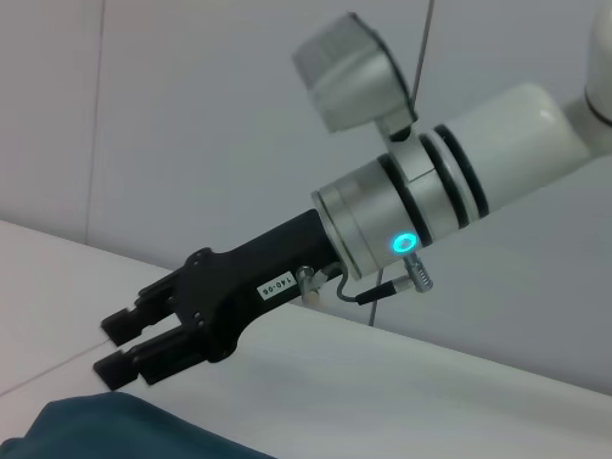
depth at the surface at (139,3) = 88.6 centimeters.
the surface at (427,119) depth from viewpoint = 79.6 centimeters.
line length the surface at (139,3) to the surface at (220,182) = 23.0 centimeters.
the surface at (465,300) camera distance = 81.4 centimeters.
